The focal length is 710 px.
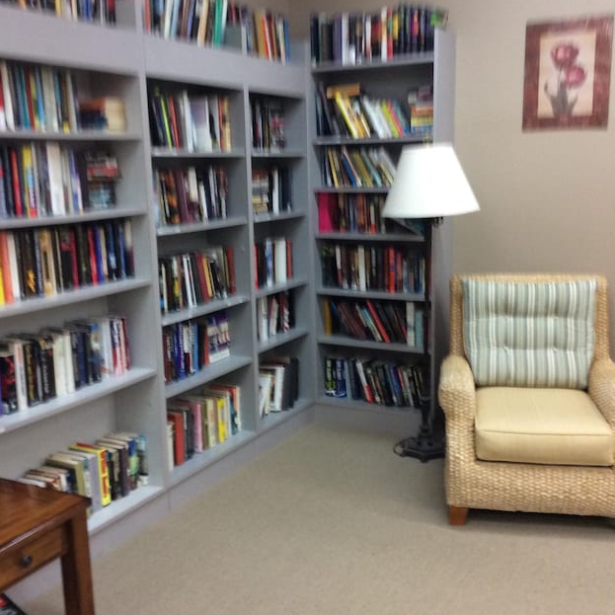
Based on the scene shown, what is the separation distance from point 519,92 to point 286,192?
1230 mm

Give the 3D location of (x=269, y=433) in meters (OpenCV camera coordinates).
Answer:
(-0.19, 0.63, 3.56)

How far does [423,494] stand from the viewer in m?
3.04

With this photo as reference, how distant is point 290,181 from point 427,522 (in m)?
1.84

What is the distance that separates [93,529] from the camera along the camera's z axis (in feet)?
8.34

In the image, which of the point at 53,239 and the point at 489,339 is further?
the point at 489,339

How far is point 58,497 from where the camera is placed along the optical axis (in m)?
1.85

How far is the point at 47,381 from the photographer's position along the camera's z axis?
2.46 metres

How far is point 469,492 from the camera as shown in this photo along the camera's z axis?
2692 millimetres

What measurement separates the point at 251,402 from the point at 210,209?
945 mm

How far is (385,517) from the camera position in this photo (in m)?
2.85

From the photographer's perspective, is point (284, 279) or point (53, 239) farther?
point (284, 279)

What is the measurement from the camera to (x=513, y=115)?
136 inches

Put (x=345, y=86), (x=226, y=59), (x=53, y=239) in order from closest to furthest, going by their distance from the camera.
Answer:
(x=53, y=239), (x=226, y=59), (x=345, y=86)

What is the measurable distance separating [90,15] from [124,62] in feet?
0.62

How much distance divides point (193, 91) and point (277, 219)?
0.75 m

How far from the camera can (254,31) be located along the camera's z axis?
3.30 m

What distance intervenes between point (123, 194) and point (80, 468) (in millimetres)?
1024

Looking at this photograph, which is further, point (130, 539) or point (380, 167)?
point (380, 167)

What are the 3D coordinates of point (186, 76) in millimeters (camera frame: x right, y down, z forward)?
(-479, -911, 2822)

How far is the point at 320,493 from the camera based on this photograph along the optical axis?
3.08m

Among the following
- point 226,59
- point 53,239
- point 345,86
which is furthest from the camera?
point 345,86

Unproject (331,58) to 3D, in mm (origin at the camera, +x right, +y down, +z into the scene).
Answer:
(118, -1237, 3559)
